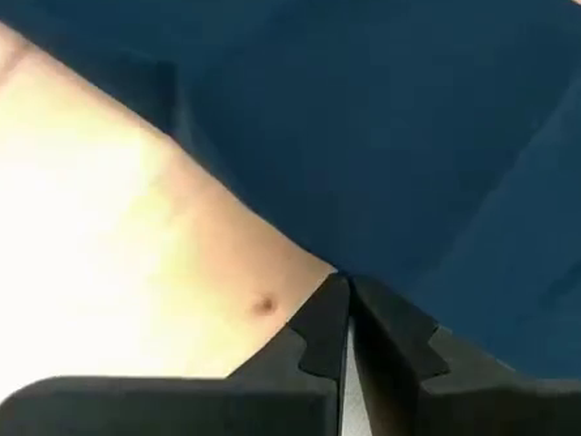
Estimate depth: the surface at (82,311). Use a full sentence.
Answer: The surface at (82,311) appears at a camera distance of 17.4 cm.
Tell me whether the surface at (400,400) is closer to the camera than the surface at (354,376).
Answer: Yes.
10 cm: is the surface at (388,274) farther than that from the camera?
Answer: Yes.
Give me the range from the camera to the surface at (479,118). Use a full sentence.
Answer: From the look of it, the surface at (479,118) is 21.7 cm from the camera.
Is the surface at (308,140) more than 8 cm from where the picture was taken?
Answer: Yes.
I want to know how far the surface at (82,311) is from the surface at (400,400). Use a full sentence.
Answer: The direct distance between the surface at (82,311) and the surface at (400,400) works out to 14.8 cm.
